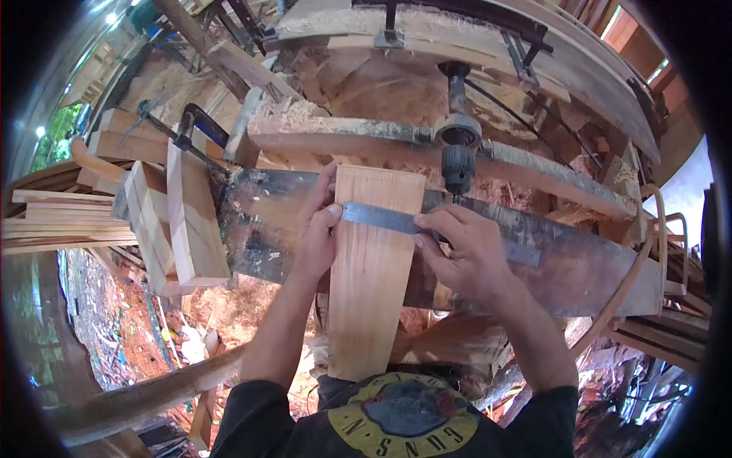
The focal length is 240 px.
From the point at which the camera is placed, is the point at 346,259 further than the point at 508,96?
No

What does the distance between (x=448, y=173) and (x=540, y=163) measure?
27.1 centimetres

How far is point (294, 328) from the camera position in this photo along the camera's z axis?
0.317 metres

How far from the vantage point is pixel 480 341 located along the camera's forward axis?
0.457 m

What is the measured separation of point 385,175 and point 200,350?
160.3 centimetres

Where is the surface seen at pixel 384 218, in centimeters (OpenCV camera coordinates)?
(3.0, -3.0, 30.6)

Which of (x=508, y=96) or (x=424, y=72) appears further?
(x=508, y=96)

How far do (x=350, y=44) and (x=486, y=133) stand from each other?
2.940 ft

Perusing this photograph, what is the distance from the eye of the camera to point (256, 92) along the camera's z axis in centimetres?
46.8

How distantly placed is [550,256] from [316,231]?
48.1cm

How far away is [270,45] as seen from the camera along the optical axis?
449 mm

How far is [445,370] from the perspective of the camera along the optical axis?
43.8 cm

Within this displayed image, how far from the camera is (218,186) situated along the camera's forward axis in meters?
0.473

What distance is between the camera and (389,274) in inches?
12.95

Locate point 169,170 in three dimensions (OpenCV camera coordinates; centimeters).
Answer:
(-41.4, -15.3, 36.4)

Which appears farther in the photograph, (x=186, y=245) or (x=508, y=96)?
(x=508, y=96)

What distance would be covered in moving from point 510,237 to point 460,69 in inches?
15.77

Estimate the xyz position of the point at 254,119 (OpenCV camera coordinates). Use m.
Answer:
(-0.251, -0.287, 0.461)

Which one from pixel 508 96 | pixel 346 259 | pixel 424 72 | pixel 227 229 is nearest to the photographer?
pixel 346 259

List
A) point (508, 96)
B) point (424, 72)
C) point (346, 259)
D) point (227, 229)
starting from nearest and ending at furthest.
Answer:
point (346, 259) < point (227, 229) < point (424, 72) < point (508, 96)

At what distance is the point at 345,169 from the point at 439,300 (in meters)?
0.272

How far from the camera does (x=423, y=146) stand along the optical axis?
0.456m

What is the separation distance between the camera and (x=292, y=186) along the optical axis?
45.6 cm
